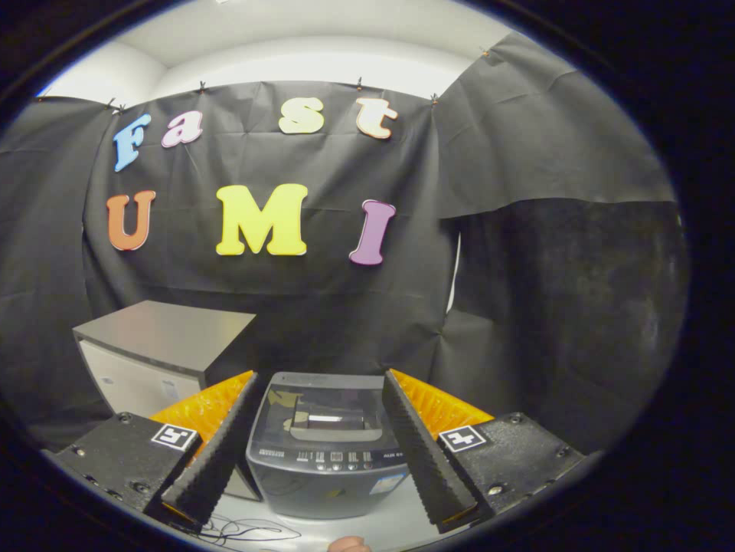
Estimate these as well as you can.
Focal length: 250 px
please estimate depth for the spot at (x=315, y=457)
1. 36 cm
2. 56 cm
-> 1.
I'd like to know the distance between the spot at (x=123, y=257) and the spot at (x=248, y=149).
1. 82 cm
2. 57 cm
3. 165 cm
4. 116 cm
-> 1.
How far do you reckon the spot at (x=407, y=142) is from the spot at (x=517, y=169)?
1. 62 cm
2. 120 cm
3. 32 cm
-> 1.
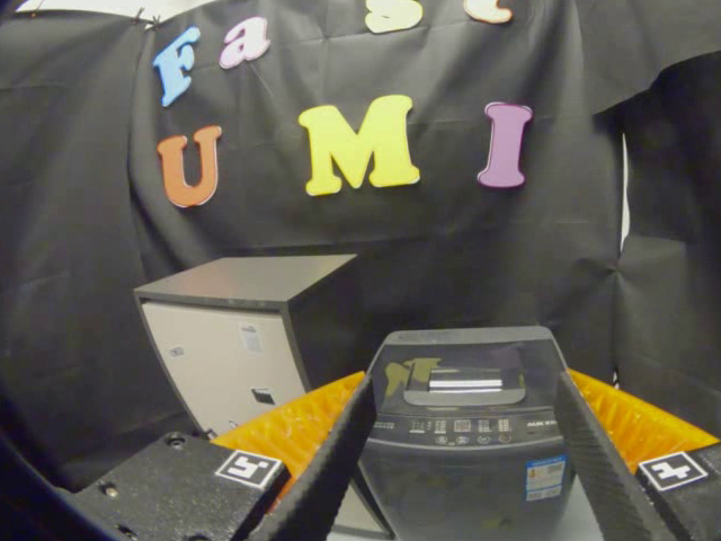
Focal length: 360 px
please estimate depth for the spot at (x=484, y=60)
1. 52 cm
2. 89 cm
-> 2.
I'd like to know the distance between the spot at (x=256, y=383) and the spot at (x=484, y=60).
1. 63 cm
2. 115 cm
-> 2.
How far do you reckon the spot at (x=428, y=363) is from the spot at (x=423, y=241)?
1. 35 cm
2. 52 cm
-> 2.
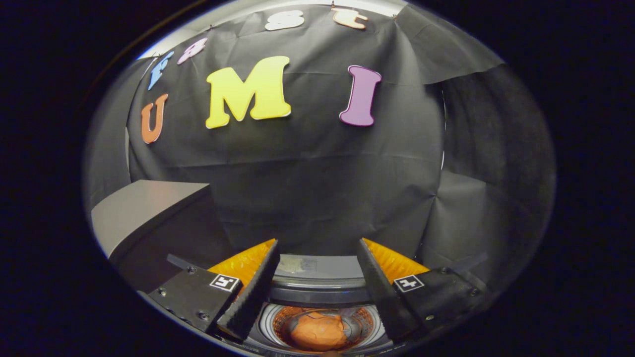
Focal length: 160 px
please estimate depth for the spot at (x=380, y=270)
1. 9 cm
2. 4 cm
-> 1.
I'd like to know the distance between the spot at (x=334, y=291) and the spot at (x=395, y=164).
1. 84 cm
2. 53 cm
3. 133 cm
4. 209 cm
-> 2.
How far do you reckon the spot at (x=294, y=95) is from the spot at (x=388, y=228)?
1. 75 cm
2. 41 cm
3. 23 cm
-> 1.
